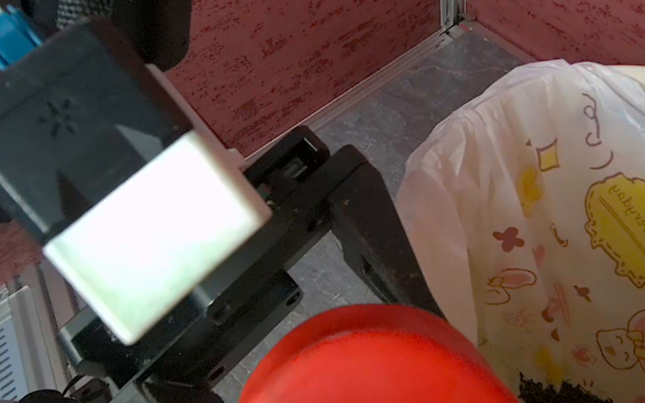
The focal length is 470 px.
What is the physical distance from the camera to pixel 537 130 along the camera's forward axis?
12.04 inches

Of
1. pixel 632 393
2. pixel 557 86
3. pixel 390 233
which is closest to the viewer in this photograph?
pixel 390 233

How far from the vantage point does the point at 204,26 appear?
62.3 cm

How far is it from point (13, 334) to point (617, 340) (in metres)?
0.71

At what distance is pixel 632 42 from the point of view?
561 mm

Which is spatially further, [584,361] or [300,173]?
[584,361]

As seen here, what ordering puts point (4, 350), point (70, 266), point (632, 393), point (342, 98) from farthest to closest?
point (342, 98) → point (4, 350) → point (632, 393) → point (70, 266)

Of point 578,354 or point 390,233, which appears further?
point 578,354

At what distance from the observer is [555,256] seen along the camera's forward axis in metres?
0.35

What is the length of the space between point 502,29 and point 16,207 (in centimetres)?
82.8

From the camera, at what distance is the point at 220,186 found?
3.27 inches

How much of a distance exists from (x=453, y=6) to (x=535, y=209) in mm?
601

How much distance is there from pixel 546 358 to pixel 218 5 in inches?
21.33

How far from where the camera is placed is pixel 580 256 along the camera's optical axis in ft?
1.15

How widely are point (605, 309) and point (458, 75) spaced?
0.47m

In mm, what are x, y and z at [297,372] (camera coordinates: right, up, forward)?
(-4, -26, 80)

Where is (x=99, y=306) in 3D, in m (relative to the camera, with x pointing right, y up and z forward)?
(-0.036, -0.016, 0.081)

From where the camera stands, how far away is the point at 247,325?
0.18 m

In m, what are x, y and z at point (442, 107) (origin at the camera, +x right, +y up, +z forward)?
(0.190, 0.139, 0.711)

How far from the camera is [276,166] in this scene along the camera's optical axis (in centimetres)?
16.4

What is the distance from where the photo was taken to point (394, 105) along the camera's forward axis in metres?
0.74

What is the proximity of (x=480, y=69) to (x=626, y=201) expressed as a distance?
46.8 centimetres

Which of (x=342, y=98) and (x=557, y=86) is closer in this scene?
(x=557, y=86)
